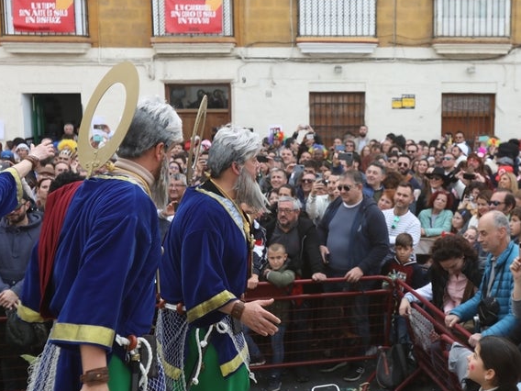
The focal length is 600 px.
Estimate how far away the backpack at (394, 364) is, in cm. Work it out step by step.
Opposite edges: (392, 345), (392, 389)
Real span: about 36.7 cm
Span in the image = 389 - 345 = 44 px
Depth = focal length * real span / span in the image = 600 * 36.7 / 44 = 500.5 cm
